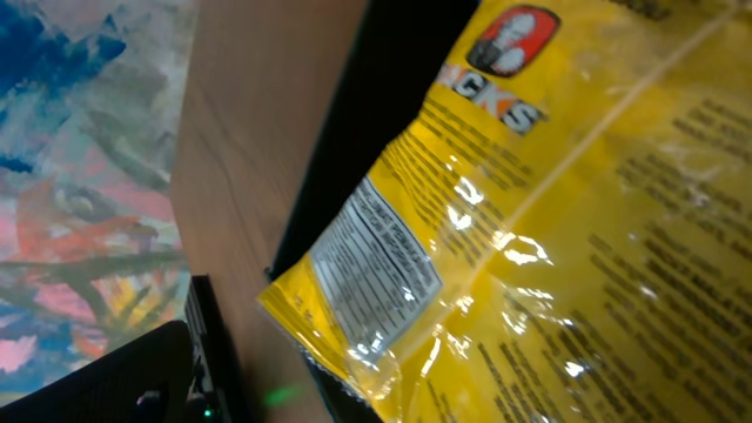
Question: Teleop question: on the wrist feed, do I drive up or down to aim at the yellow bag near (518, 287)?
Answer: up

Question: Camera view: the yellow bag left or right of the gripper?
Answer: right

